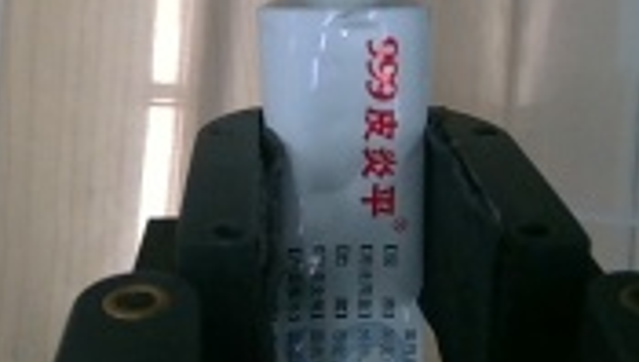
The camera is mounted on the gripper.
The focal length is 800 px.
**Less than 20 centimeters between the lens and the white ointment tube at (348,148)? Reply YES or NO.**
YES

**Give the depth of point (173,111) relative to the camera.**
~25 centimeters

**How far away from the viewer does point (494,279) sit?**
~8 centimeters

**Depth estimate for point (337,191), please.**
~10 centimeters

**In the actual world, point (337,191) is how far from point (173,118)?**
~16 centimeters

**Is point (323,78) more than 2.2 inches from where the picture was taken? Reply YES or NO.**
YES

